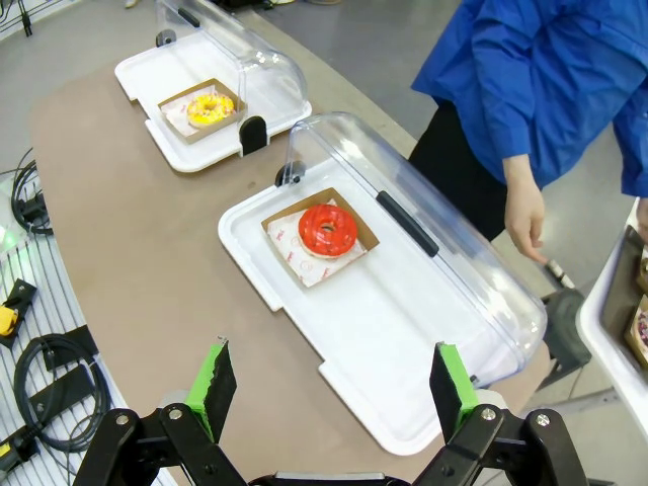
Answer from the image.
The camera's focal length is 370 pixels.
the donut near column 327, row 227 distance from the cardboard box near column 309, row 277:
8.4cm
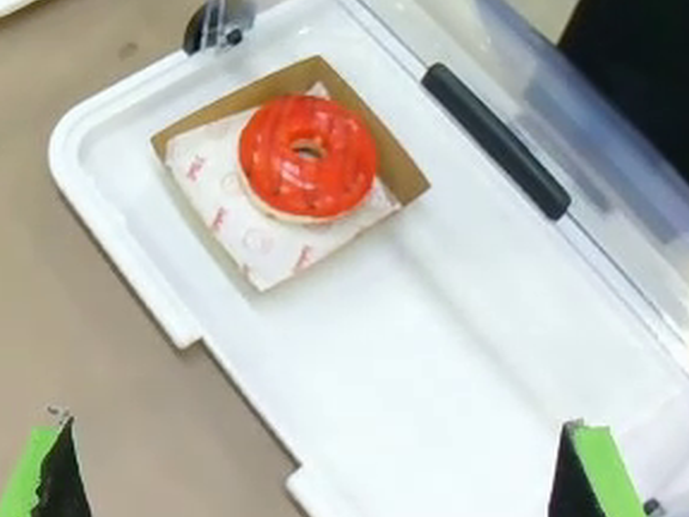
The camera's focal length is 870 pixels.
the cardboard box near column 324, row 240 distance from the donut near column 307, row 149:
6.1cm
